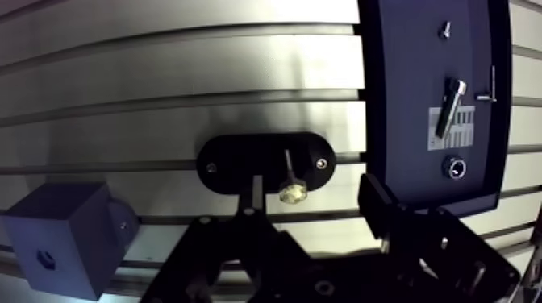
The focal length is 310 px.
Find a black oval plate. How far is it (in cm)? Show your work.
Location: (229, 161)
Edges: (196, 165), (336, 160)
Apparent size = sqrt((336 - 196)^2 + (165 - 160)^2) = 140 px
Actual size ≈ 10.4 cm
Depth = focal length * actual size / apparent size = 310 * 10.4 / 140 = 23.0 cm
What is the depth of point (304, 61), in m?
0.215
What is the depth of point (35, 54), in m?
0.207
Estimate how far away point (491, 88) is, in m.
0.209
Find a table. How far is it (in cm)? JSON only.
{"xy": [161, 72], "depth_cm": 21.7}
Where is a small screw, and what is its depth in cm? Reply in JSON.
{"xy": [444, 30], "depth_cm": 19.6}
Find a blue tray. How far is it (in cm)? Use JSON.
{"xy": [402, 88], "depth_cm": 21.4}
